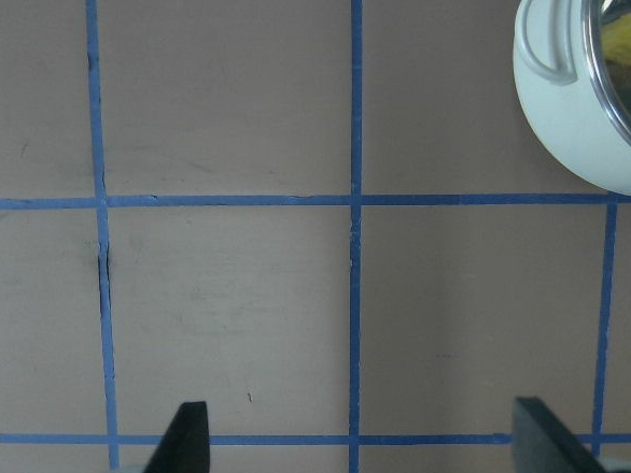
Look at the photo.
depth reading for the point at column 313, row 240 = 18.5 inches
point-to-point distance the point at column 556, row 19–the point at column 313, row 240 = 10.3 inches
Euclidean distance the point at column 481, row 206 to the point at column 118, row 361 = 14.9 inches
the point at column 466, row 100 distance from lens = 17.8 inches
